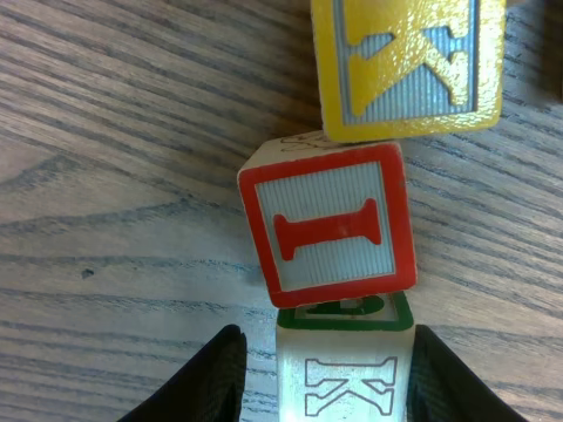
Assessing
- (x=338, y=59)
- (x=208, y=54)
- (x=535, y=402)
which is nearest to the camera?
(x=338, y=59)

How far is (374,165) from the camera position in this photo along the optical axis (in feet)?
0.220

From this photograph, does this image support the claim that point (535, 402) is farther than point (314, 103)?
Yes

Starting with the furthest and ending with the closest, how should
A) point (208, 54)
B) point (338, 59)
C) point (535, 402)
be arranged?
point (535, 402)
point (208, 54)
point (338, 59)

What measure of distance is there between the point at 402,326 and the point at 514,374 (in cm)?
6.4

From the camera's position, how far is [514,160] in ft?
0.299

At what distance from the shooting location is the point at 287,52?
0.295ft

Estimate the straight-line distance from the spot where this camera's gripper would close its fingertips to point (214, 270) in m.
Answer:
0.037

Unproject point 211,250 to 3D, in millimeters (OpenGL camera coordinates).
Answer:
(-19, -11, -110)

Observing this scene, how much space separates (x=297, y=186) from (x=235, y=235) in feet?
0.135

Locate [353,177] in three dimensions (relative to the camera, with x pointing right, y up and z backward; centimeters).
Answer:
(1.3, 0.6, -6.8)

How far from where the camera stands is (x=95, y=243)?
0.371 ft

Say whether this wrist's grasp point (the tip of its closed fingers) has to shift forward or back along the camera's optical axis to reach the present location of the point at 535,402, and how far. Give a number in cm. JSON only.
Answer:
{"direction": "forward", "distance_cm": 2.0}

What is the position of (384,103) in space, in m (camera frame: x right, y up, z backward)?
(0.017, 0.018, -0.063)

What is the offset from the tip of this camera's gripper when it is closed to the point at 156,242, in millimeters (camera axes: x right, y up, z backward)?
(-44, 25, -16)

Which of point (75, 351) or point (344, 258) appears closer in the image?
point (344, 258)

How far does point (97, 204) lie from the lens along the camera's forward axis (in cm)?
10.9

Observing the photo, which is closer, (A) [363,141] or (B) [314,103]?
(A) [363,141]

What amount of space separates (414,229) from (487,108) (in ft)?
0.151

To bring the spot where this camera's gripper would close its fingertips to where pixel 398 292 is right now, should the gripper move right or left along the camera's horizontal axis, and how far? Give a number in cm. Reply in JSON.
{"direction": "right", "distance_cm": 2.0}

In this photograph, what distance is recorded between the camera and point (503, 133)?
0.089 m

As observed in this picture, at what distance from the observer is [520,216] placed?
3.76 inches

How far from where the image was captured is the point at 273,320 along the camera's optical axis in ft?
0.378

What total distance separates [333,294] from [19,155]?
0.090m

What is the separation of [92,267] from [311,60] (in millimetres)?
85

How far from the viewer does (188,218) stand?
4.22 inches

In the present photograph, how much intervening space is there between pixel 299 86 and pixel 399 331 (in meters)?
0.061
